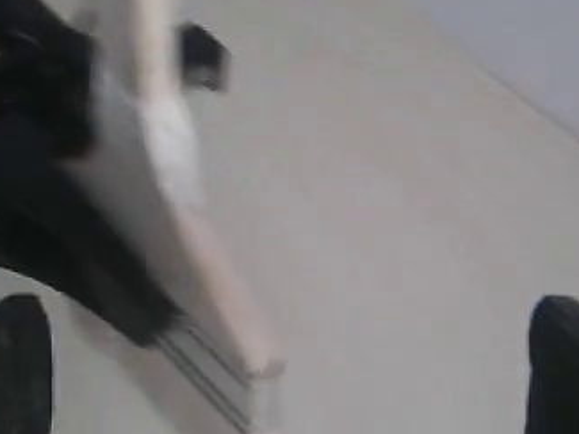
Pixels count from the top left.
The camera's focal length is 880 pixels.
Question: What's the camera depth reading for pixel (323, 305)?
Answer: about 563 millimeters

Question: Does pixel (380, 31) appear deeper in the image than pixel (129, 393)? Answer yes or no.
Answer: yes

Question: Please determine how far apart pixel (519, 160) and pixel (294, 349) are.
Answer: about 240 millimeters

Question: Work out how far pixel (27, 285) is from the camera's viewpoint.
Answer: about 585 millimeters

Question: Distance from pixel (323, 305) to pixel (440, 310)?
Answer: about 73 millimeters

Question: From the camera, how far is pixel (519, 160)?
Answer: about 659 millimeters

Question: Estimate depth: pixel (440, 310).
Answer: about 557 millimeters

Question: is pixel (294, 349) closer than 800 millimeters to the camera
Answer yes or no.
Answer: yes

